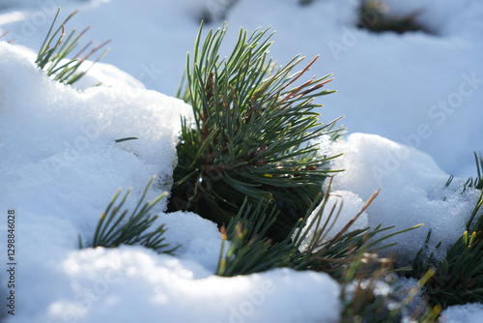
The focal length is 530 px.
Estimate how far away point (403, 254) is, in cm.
38.4
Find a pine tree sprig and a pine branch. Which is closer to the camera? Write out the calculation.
Pine tree sprig: pixel (249, 132), depth ~ 38.1 cm
Pine branch: pixel (130, 225), depth ~ 30.5 cm
Comparison: 30.5 < 38.1
Closer to the camera: pine branch
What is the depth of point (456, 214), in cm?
38.2
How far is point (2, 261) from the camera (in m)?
0.279
